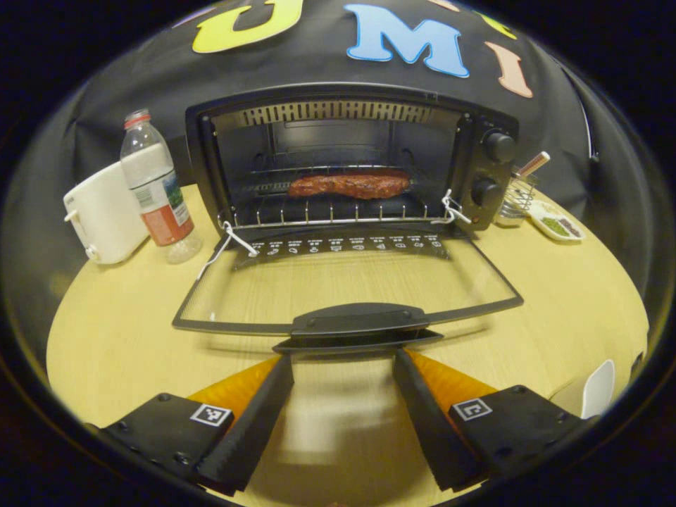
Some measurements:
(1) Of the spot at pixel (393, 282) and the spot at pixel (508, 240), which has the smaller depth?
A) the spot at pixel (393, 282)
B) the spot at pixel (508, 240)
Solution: A
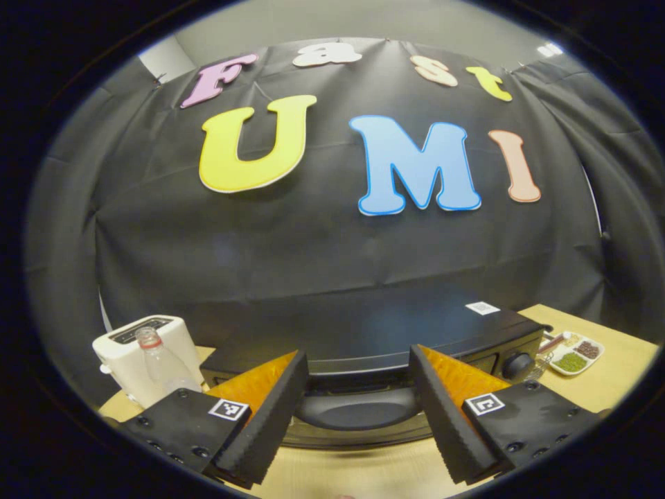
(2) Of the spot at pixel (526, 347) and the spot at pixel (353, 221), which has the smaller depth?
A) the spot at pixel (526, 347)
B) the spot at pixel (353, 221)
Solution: A
